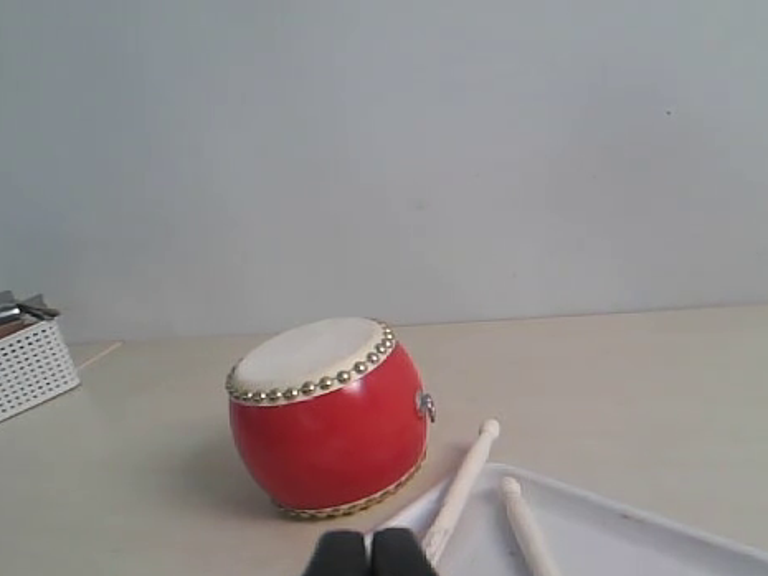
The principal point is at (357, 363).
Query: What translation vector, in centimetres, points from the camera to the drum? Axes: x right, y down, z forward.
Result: (-1.9, 3.6, 51.7)
